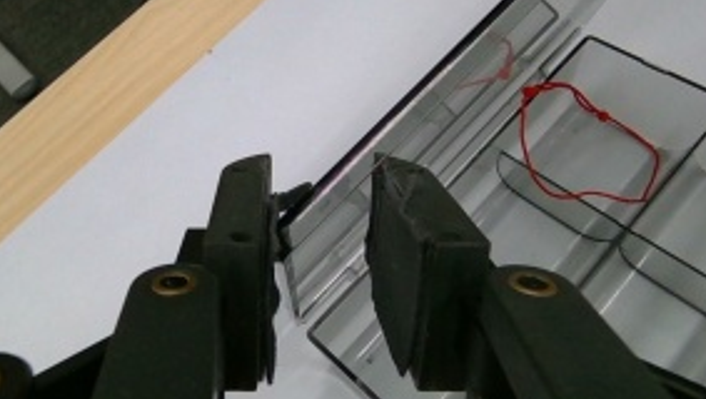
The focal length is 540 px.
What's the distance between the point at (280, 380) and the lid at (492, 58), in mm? It's about 167 millimetres.
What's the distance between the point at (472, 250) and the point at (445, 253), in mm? It's about 4 millimetres.
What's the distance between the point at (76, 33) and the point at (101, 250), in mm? It's about 1240 millimetres.
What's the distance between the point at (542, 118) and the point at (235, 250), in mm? It's about 242 millimetres.
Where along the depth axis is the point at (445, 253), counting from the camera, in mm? 80 millimetres or so.
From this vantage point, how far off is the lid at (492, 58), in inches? Maybe 5.4 inches.
